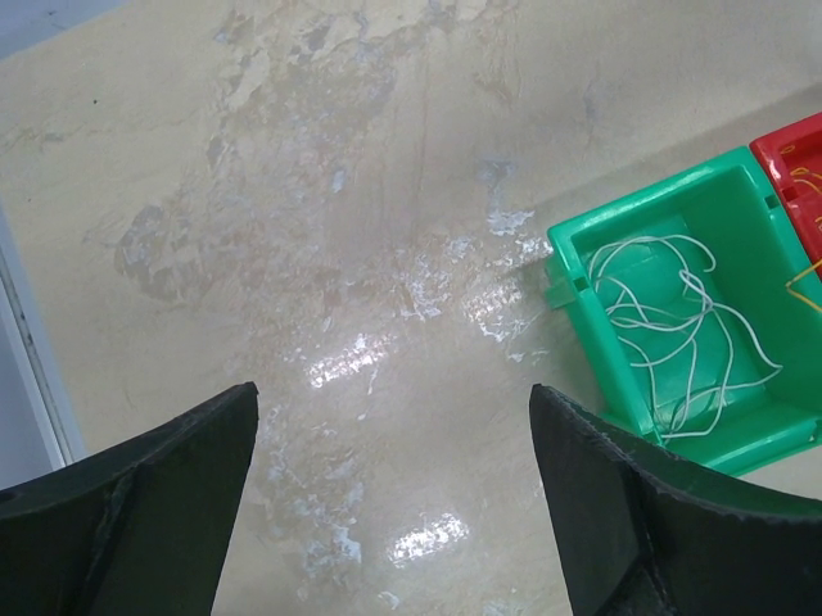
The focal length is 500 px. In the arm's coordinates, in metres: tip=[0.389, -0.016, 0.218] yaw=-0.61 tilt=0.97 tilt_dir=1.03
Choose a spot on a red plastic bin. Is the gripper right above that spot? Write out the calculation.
Red plastic bin: pixel (789, 153)
Spot straight below the gripper: (431, 383)
Error right in the picture ≈ 0.213 m
Error up in the picture ≈ 0.134 m
Picture right, in the arm's axes = (cos(yaw), sin(yaw)) = (cos(-0.61), sin(-0.61)) = (0.820, -0.573)
Picture up, in the arm's axes = (-sin(yaw), cos(yaw)) = (0.573, 0.820)
Move = error right · picture right + error up · picture up = 0.213 · (0.820, -0.573) + 0.134 · (0.573, 0.820) = (0.251, -0.012) m
New position = tip + move = (0.389, -0.016) + (0.251, -0.012) = (0.640, -0.028) m
Distance to move = √(0.251² + (-0.012)²) = 0.251 m
Lined up (within 0.02 m)? 0.251 ≥ 0.02, so no
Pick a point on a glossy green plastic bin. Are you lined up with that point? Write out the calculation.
Glossy green plastic bin: pixel (723, 204)
Spot straight below the gripper: (431, 383)
Error right in the picture ≈ 0.174 m
Error up in the picture ≈ 0.105 m
Picture right, in the arm's axes = (cos(yaw), sin(yaw)) = (cos(-0.61), sin(-0.61)) = (0.820, -0.573)
Picture up, in the arm's axes = (-sin(yaw), cos(yaw)) = (0.573, 0.820)
Move = error right · picture right + error up · picture up = 0.174 · (0.820, -0.573) + 0.105 · (0.573, 0.820) = (0.203, -0.014) m
New position = tip + move = (0.389, -0.016) + (0.203, -0.014) = (0.592, -0.030) m
Distance to move = √(0.203² + (-0.014)²) = 0.203 m
Lined up (within 0.02 m)? 0.203 ≥ 0.02, so no
